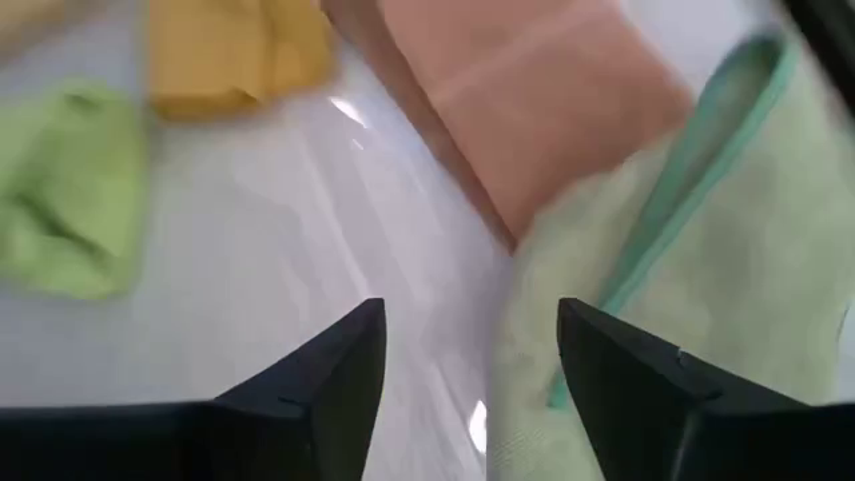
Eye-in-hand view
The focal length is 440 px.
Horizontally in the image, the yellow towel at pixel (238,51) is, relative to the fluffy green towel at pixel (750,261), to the left.
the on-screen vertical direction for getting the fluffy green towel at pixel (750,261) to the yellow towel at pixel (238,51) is up
